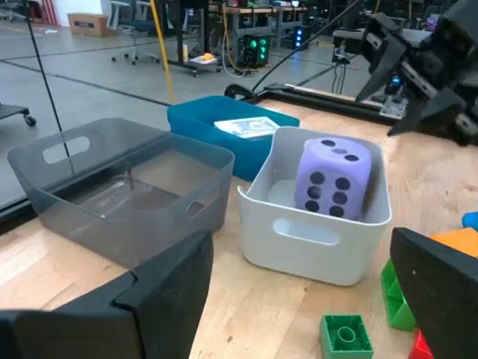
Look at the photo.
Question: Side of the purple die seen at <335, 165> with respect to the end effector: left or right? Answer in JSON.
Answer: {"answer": "right"}

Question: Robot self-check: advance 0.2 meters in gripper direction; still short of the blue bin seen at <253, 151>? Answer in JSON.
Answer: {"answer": true}

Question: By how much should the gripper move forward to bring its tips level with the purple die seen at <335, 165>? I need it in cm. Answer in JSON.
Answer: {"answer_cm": 24.4}

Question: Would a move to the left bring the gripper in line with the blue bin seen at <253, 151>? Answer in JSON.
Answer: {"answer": true}

